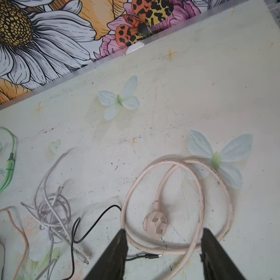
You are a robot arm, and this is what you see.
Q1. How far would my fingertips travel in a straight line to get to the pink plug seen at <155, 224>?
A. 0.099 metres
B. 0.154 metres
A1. B. 0.154 metres

